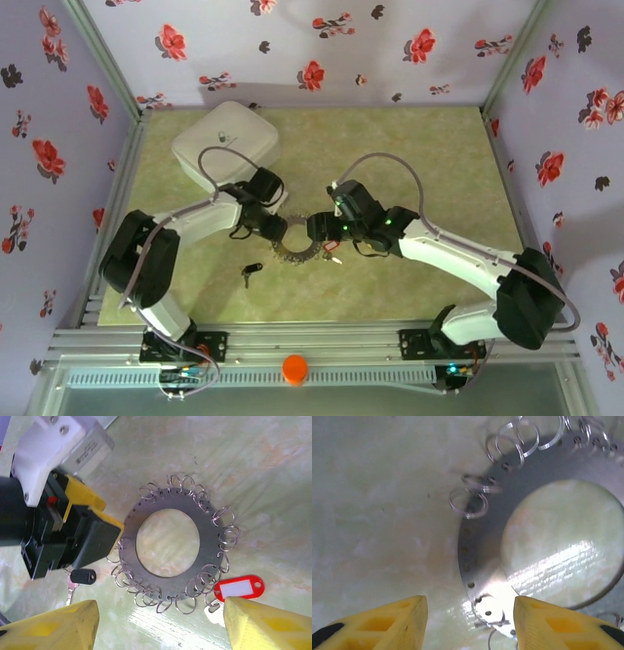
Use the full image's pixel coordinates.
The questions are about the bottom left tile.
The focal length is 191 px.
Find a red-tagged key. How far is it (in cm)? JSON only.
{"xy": [238, 587], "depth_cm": 19.3}
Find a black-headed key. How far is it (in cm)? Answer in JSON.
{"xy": [82, 575], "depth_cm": 28.4}
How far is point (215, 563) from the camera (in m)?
0.209
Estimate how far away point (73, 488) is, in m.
0.203
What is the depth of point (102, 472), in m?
0.302
